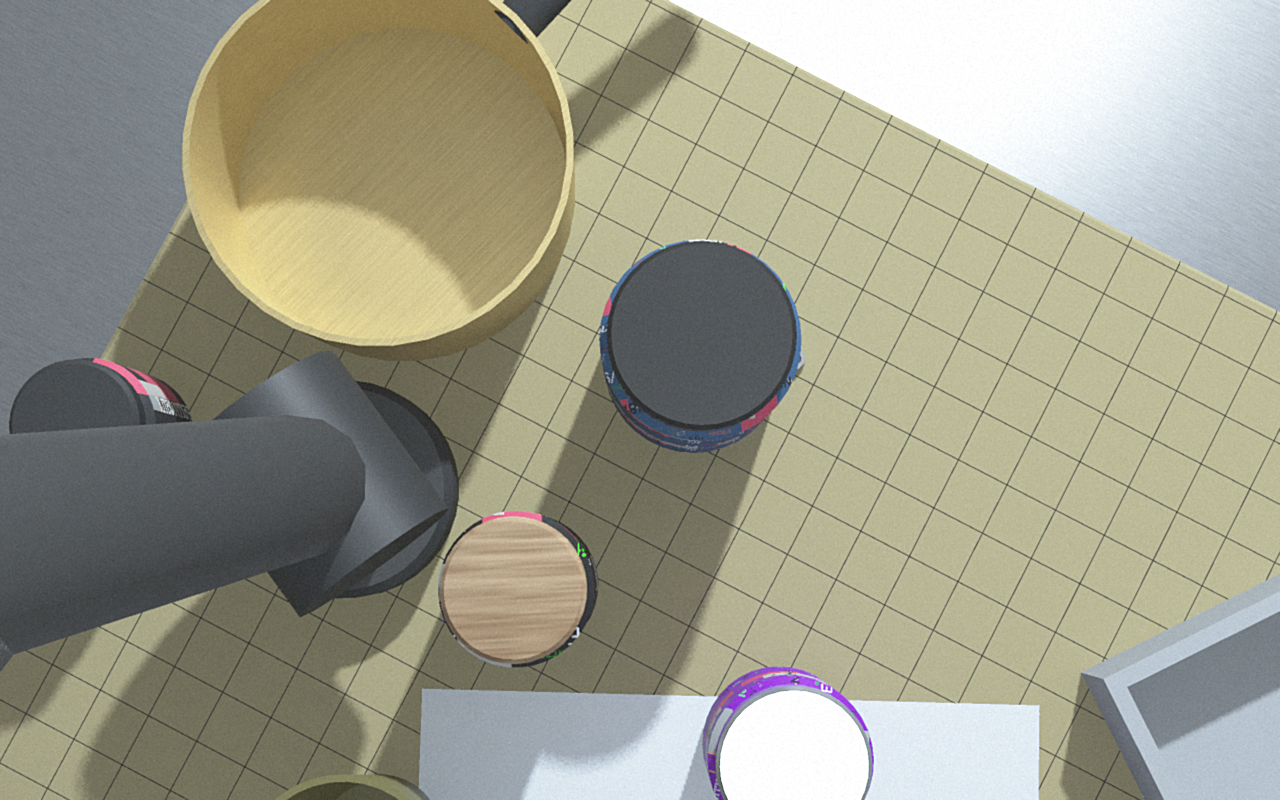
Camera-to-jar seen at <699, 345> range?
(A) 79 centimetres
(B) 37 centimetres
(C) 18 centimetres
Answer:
A
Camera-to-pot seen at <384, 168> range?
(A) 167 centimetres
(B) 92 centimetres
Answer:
B
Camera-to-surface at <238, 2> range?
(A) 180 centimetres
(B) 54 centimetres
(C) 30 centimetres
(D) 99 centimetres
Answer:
A
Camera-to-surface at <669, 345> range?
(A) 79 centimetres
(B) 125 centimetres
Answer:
A
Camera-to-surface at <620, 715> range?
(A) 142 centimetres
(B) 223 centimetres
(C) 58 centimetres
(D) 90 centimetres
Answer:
D
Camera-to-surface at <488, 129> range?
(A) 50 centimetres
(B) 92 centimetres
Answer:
B
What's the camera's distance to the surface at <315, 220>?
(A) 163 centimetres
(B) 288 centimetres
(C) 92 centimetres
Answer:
C
